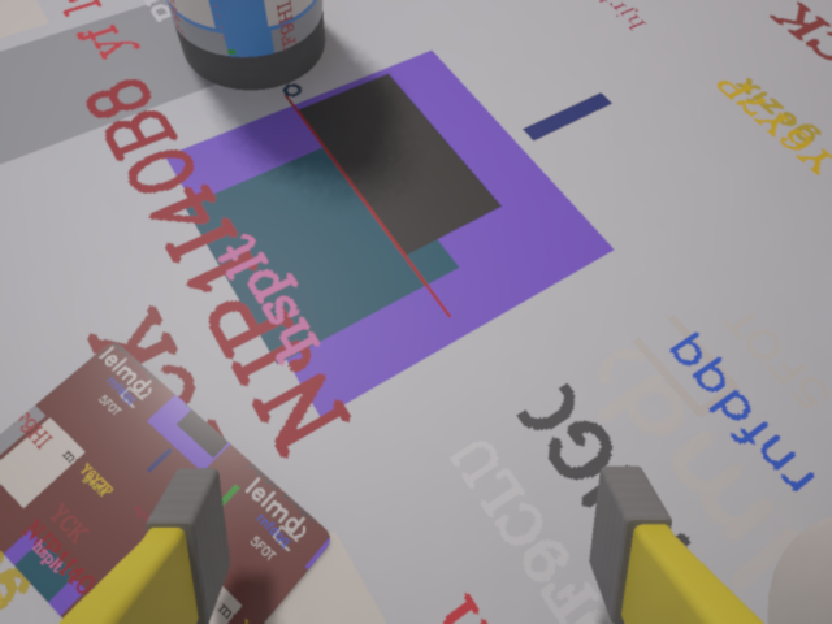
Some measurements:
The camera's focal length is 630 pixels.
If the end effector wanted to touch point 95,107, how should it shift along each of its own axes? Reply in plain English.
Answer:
To get to point 95,107: 0.111 m left, 0.081 m up and 0.123 m forward.
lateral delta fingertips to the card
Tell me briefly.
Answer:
Something like 0.077 m left.
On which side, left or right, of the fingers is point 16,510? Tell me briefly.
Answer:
Left for point 16,510.
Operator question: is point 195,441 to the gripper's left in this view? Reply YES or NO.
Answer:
YES
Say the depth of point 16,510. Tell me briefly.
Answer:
0.159 m or so.
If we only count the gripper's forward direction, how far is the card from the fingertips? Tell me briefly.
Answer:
Roughly 0.025 m ahead of the tips.
